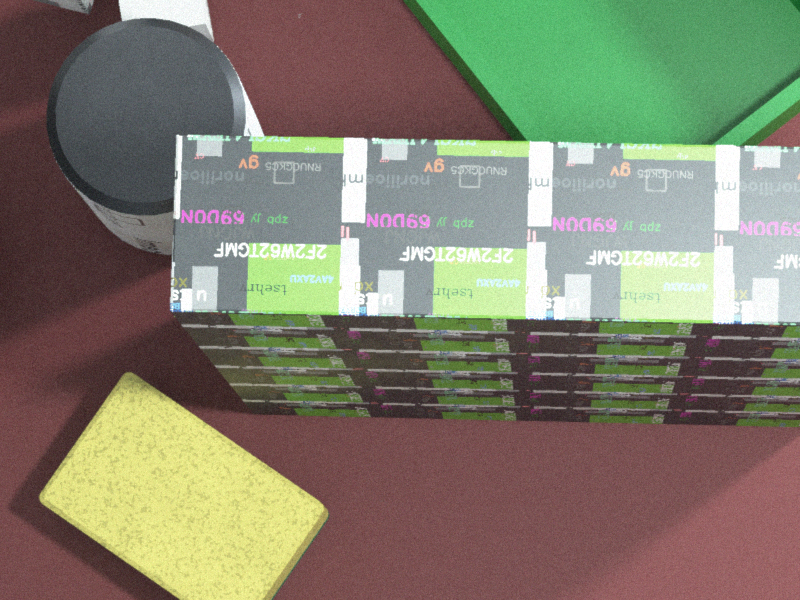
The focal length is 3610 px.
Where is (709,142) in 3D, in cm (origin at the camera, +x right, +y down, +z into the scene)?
(12.2, -6.2, 142.7)

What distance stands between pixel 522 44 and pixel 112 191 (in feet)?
0.653

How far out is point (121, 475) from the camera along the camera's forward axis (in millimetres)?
1384

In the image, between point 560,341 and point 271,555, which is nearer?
point 560,341

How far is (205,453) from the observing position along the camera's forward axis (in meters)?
1.384

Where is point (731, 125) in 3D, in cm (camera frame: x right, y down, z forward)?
(13.1, -6.9, 142.8)

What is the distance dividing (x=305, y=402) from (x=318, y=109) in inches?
5.24

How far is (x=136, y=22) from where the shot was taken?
1.336m

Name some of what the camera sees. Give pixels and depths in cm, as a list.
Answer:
- sponge (182, 500): 138.2 cm

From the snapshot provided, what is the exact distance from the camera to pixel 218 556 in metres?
1.378

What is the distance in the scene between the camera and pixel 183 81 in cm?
133.0

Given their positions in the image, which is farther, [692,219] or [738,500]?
[738,500]

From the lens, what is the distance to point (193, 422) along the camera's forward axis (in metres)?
1.385

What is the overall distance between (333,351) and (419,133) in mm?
249

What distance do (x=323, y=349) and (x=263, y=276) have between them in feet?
0.309

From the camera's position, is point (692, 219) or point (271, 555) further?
point (271, 555)

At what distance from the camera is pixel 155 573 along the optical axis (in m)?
1.378

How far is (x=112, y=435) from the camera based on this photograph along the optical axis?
1.386 metres
